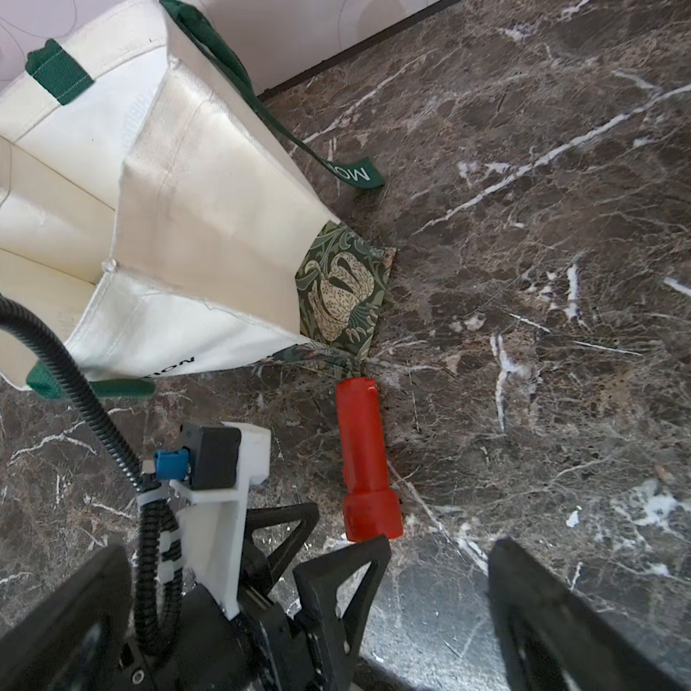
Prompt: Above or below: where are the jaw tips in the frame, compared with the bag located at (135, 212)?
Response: below

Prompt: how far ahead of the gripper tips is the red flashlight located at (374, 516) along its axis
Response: ~14.5 centimetres

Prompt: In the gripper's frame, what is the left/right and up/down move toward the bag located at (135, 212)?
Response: left 9.3 centimetres, then up 5.4 centimetres

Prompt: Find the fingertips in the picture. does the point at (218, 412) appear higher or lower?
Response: higher

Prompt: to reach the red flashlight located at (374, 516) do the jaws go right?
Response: yep

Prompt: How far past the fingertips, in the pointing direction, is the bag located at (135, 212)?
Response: ~14.7 centimetres

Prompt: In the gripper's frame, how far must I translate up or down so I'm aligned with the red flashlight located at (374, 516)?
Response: down 15.3 centimetres

